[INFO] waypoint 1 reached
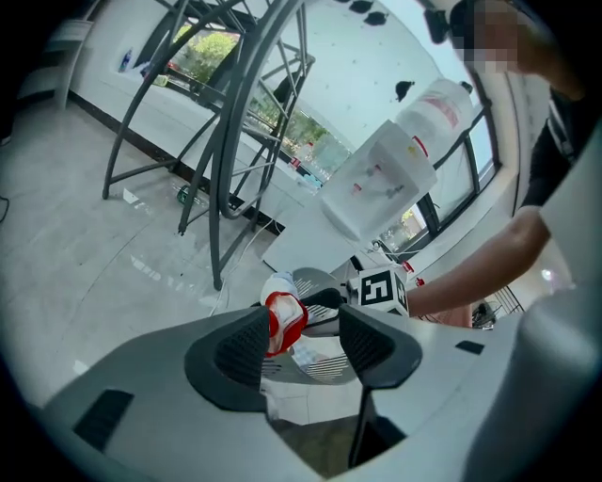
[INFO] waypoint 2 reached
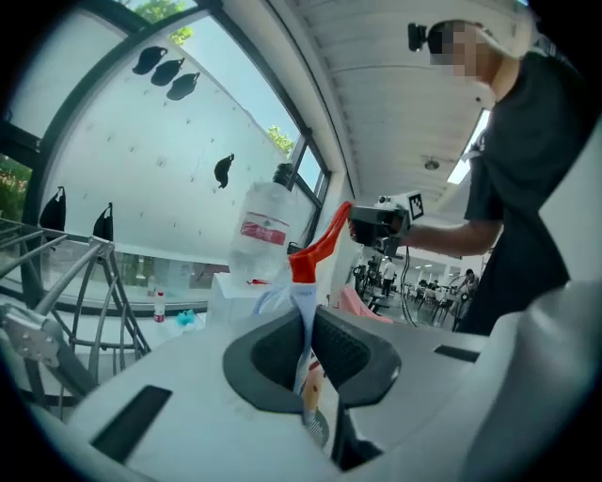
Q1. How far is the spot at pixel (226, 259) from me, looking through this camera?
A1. I'd estimate 42.9 inches.

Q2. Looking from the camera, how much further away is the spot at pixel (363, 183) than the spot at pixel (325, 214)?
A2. Just about 22.9 inches.

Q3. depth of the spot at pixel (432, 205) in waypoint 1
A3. Approximately 46.6 inches.

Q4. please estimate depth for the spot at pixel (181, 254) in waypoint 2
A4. That's 29.9 inches.

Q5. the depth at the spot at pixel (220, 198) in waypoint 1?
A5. Its depth is about 10.9 inches.

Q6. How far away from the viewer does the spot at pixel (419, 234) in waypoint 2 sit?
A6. Around 11.7 inches.

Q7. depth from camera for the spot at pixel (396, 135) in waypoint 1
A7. Maybe 14.6 inches.

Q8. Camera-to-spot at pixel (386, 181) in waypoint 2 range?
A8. Roughly 96.5 inches.

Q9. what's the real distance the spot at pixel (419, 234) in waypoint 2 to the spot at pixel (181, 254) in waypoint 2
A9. It's about 47.3 inches.

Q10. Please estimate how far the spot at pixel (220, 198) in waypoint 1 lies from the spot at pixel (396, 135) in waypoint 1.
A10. ~22.5 inches

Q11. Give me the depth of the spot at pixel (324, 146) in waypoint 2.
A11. That's 70.0 inches.

